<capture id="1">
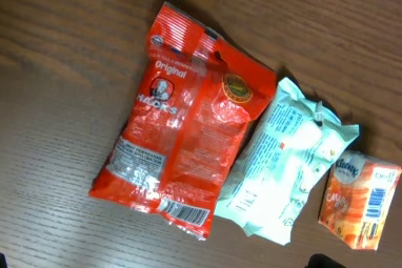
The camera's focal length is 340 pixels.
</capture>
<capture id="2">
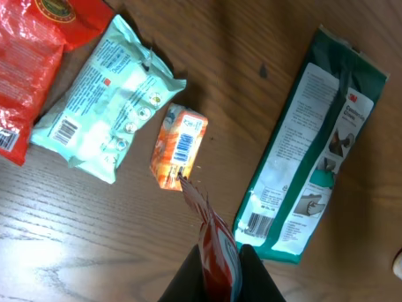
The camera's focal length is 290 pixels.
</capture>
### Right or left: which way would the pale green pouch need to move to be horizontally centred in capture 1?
Left.

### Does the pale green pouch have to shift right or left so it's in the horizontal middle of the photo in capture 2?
Right.

